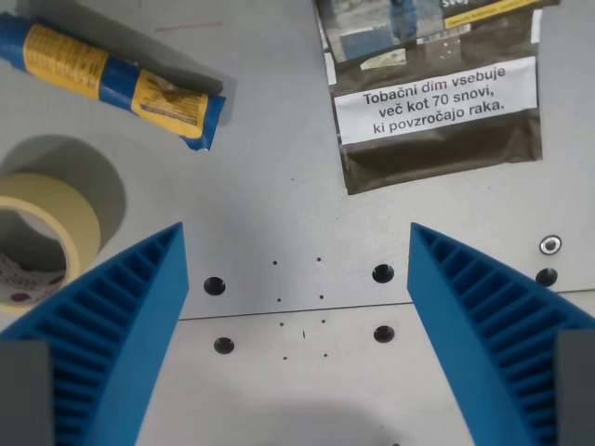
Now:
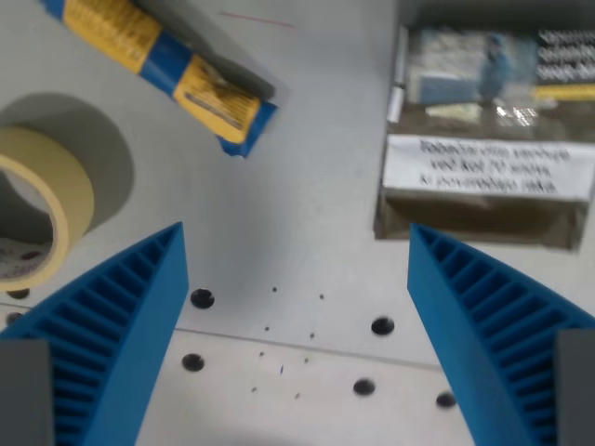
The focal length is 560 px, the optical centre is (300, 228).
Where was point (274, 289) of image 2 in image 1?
[275, 262]
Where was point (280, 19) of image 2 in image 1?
[208, 21]
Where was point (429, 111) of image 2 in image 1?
[362, 66]
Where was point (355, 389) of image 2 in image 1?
[376, 338]
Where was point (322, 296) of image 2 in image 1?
[319, 259]
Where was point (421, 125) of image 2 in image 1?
[359, 81]
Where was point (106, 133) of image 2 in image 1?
[91, 159]
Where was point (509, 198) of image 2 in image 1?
[460, 125]
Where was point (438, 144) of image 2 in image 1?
[380, 94]
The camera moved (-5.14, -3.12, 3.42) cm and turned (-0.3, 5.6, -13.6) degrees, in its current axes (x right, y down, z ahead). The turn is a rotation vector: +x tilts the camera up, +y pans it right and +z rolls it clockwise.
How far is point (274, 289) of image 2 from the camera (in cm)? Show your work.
Match in image 1: (275, 262)
Lens distortion: small
Corrected for the turn = (275, 262) rotated by (0.3, -5.6, 13.6) degrees = (213, 246)
Shift in x = 213 - 274 = -61 px
Pixels from centre = 213 - 300 = -87 px
Depth = (focal length * move right - pixels from centre * move ahead) / shift = (560 * (-5.14) - (-87) * 3.42) / (-61) = (-2878.4 - (-297.54)) / (-61) = -2580.86 / (-61) = 42.3 cm
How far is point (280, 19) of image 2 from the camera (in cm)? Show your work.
Match in image 1: (208, 21)
Lens distortion: small
Corrected for the turn = (208, 21) rotated by (0.3, -5.6, 13.6) degrees = (204, -8)
Shift in x = 204 - 280 = -76 px
Pixels from centre = 204 - 300 = -96 px
Depth = (focal length * move right - pixels from centre * move ahead) / shift = (560 * (-5.14) - (-96) * 3.42) / (-76) = (-2878.4 - (-328.32)) / (-76) = -2550.08 / (-76) = 33.6 cm
